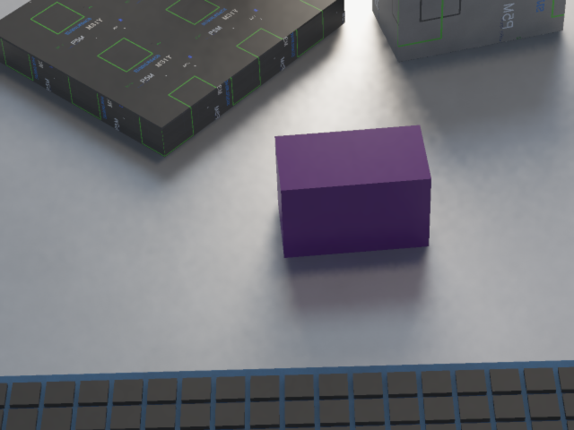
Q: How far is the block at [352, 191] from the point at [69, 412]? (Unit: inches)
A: approximately 8.4 inches
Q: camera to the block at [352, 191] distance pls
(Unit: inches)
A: approximately 38.6 inches
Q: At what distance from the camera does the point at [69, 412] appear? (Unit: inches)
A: approximately 35.8 inches
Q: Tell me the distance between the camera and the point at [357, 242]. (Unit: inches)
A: approximately 39.8 inches
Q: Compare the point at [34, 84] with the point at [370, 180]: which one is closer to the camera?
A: the point at [370, 180]
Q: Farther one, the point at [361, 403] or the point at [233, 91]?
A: the point at [233, 91]
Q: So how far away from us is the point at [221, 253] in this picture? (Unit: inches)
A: approximately 40.2 inches
